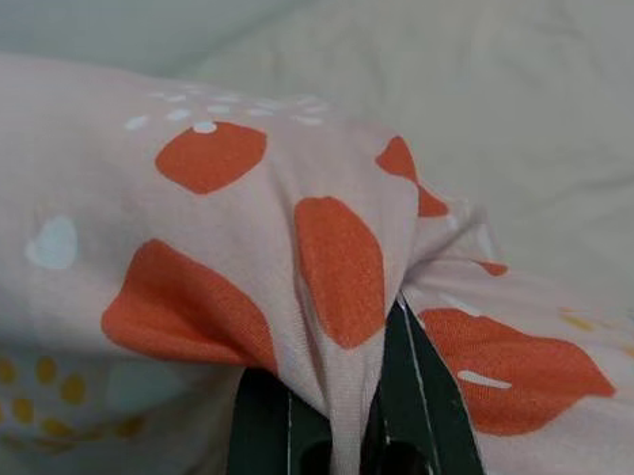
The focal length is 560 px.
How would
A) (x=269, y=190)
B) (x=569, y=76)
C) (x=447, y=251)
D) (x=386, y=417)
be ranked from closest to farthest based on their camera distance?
(x=386, y=417), (x=269, y=190), (x=447, y=251), (x=569, y=76)

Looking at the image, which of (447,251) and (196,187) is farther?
(447,251)

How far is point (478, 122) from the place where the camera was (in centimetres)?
60.7

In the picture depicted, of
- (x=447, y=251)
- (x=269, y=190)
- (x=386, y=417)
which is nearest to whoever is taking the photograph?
(x=386, y=417)

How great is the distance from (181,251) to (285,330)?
2.3 centimetres

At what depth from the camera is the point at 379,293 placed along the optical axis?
8.0 centimetres

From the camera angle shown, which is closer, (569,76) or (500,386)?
(500,386)

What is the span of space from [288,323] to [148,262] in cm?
3.0

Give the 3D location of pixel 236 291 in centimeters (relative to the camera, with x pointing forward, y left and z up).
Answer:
(7.9, 1.1, -0.8)

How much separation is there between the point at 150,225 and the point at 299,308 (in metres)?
0.033

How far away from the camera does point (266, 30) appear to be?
2.736 feet

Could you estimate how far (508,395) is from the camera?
98 millimetres

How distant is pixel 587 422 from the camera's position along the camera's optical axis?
96 mm

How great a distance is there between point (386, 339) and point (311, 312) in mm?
12

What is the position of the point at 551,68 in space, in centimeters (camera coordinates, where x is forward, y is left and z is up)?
(64.3, -27.5, 19.8)

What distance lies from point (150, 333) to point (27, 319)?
31 millimetres

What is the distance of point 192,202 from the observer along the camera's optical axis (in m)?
0.091

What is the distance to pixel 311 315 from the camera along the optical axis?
2.97 inches

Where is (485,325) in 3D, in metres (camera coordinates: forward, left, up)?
(0.116, -0.035, -0.018)

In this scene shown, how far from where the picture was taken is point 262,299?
77 mm

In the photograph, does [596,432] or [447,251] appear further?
[447,251]

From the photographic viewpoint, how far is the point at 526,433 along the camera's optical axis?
9.4cm

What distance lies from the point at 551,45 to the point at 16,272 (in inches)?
27.89
